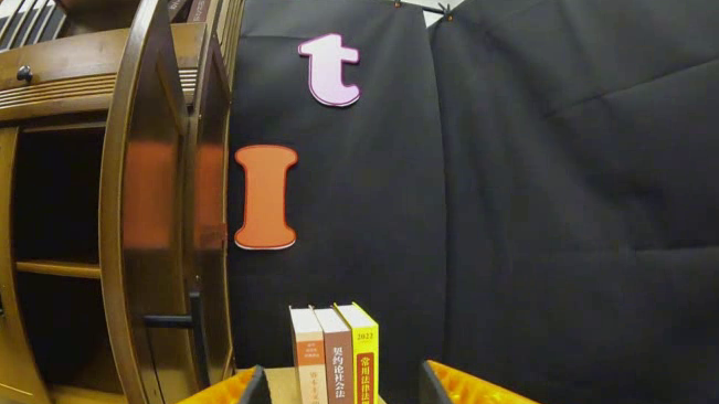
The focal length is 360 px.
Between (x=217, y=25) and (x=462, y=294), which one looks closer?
(x=217, y=25)

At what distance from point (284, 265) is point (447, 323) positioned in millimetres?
560

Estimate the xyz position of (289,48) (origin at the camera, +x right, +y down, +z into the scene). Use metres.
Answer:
(-0.222, -0.575, 1.047)

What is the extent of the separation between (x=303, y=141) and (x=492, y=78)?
24.75 inches

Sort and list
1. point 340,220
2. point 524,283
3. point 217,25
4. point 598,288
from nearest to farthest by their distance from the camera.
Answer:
point 217,25 → point 598,288 → point 524,283 → point 340,220

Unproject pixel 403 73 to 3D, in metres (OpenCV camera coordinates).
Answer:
(0.157, -0.503, 1.146)

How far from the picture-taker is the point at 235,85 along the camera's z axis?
3.199ft

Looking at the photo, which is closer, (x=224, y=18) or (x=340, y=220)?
(x=224, y=18)

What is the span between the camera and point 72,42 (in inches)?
13.90

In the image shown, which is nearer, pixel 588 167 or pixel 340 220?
pixel 588 167

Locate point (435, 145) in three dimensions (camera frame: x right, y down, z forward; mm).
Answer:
(249, -209, 1120)

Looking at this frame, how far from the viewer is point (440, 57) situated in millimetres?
1209

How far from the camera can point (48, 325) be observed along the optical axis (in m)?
0.535

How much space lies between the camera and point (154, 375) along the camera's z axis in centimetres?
14.8

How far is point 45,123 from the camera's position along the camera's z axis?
34.0 centimetres

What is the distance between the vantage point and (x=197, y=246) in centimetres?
42.6

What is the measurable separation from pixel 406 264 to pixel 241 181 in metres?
0.559

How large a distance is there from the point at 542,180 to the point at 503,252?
244mm

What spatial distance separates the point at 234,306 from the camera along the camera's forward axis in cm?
91.5

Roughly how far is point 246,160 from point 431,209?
1.894 feet

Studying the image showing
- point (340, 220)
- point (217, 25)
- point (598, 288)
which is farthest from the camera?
point (340, 220)

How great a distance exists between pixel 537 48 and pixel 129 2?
3.895ft

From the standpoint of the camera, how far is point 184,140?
0.400 meters
